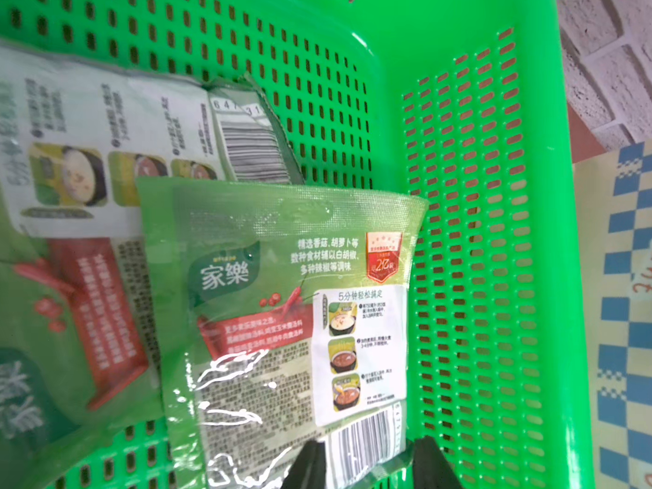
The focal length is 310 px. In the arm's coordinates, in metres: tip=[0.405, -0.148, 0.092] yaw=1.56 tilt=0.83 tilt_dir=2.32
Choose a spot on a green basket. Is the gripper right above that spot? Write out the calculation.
Green basket: at (411, 81)
Going straight down, the gripper lands at: (298, 400)
Error right in the picture ≈ 0.071 m
Error up in the picture ≈ 0.164 m
Picture right, in the arm's axes = (cos(yaw), sin(yaw)) = (cos(1.56), sin(1.56)) = (0.011, 1.000)
Picture up, in the arm's axes = (-sin(yaw), cos(yaw)) = (-1.000, 0.011)
Move = error right × picture right + error up × picture up = 0.071 × (0.011, 1.000) + 0.164 × (-1.000, 0.011) = (-0.163, 0.073) m
Goal = tip + move = (0.405, -0.148) + (-0.163, 0.073) = (0.242, -0.075) m
Length of the move = √((-0.163)² + 0.073²) = 0.179 m
Lined up (within 0.02 m)? 0.179 ≥ 0.02, so no
